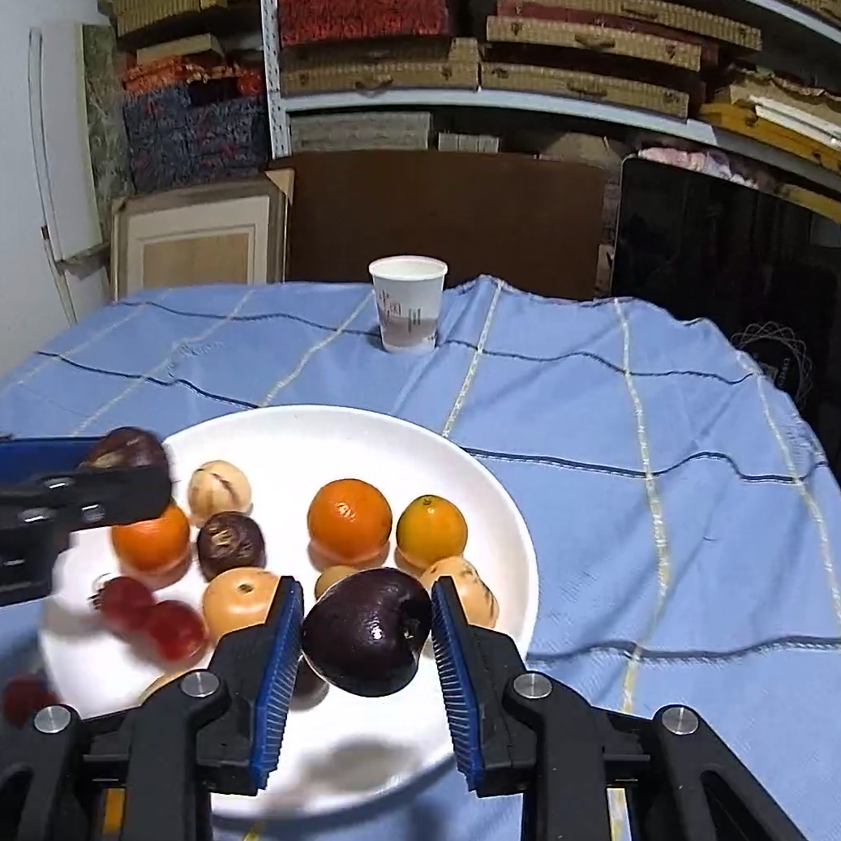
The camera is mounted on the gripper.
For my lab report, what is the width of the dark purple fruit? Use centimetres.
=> 2.8 cm.
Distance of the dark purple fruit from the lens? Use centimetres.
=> 11.0 cm.
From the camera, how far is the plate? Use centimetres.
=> 32.9 cm.
